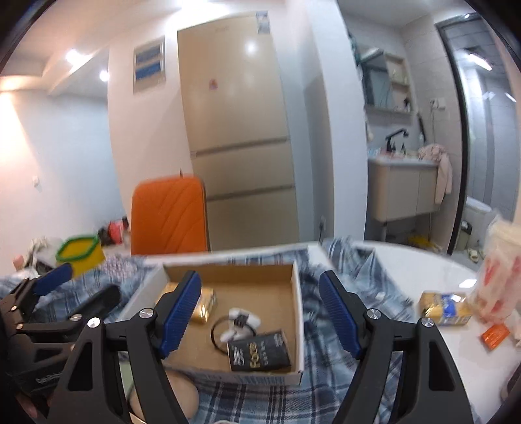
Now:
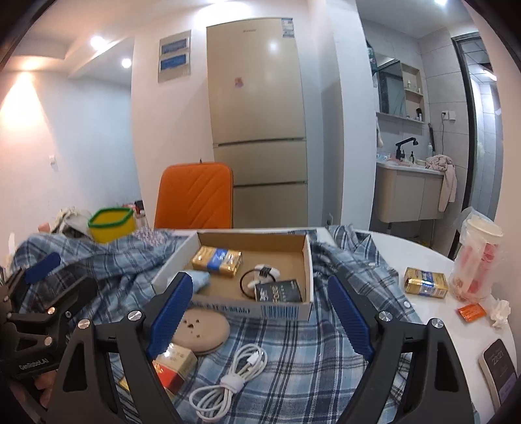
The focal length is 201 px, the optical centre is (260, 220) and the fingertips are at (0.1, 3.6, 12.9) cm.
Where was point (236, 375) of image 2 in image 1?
out of view
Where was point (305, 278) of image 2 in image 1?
[295, 326]
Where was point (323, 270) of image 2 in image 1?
[318, 309]
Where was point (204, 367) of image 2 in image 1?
out of view
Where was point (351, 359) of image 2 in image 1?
out of view
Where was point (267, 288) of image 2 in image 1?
[243, 346]
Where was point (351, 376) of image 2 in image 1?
out of view
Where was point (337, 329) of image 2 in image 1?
[337, 394]
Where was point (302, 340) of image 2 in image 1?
[292, 411]
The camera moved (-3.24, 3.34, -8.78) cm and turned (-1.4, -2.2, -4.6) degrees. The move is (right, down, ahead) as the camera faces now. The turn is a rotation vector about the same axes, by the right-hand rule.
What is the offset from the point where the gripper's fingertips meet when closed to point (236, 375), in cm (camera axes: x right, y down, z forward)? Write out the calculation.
In image 1: out of view, so can't triangulate
Estimated depth ≈ 15.8 cm
Right of the camera ≈ -2.4 cm
Down from the camera ≈ 15.9 cm
From the fingertips = (right, down, depth) - fingertips = (-2.4, 15.9, 15.8) - (0.1, 3.6, 12.9) = (-2.5, 12.3, 2.9) cm
Is that point where the fingertips would close? no
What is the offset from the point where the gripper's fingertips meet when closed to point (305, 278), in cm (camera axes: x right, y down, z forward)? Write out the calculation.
In image 1: (295, 326)
Lens distortion: too large to triangulate
Estimated depth ≈ 31.4 cm
Right of the camera ≈ 7.5 cm
Down from the camera ≈ 9.5 cm
From the fingertips = (right, down, depth) - fingertips = (7.5, 9.5, 31.4) - (0.1, 3.6, 12.9) = (7.4, 5.9, 18.5) cm
Is that point where the fingertips would close? no
